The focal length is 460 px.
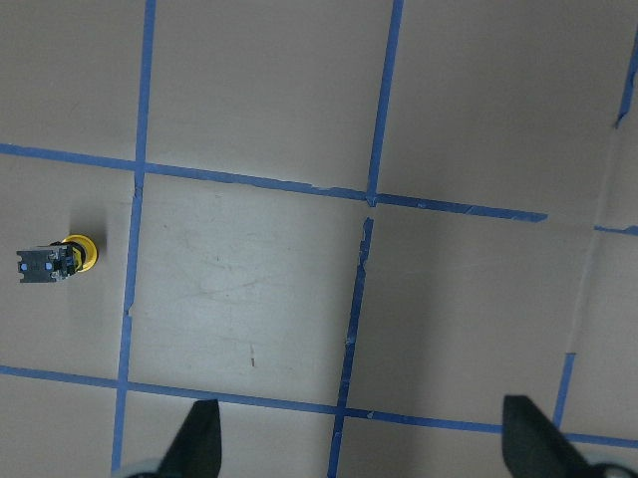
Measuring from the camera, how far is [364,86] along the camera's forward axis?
468 millimetres

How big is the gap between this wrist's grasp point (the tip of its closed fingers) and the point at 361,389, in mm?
369

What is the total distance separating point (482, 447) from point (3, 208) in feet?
1.91

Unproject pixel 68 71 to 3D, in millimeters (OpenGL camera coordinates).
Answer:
(-255, 171, -464)

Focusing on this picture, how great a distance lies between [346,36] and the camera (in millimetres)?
461

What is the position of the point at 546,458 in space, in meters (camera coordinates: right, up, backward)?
(0.056, -0.055, -0.115)

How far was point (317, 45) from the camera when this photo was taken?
1.517ft

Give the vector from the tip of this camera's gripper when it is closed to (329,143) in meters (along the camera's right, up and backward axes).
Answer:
(-0.005, 0.157, -0.315)

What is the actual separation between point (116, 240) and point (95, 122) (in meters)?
0.12

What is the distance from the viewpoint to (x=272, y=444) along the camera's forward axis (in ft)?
1.70

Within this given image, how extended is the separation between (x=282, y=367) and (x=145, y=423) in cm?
16.7

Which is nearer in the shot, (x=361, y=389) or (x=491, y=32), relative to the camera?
(x=491, y=32)

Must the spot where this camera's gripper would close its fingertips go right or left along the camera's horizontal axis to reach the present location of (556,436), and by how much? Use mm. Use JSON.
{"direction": "right", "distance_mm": 48}

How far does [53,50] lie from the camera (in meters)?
0.46

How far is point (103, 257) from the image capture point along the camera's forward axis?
1.610 ft

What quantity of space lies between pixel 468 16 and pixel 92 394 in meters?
0.56

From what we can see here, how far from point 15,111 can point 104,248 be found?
6.46 inches

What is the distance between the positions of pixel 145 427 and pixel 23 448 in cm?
14.1

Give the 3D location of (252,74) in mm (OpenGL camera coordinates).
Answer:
(-70, 168, -466)

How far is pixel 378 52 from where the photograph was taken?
46.4cm

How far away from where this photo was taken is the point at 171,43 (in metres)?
0.46

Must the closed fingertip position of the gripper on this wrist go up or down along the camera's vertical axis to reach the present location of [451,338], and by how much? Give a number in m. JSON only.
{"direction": "down", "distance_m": 0.049}

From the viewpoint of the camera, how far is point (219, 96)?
46.9 centimetres

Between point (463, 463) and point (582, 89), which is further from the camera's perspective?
point (463, 463)
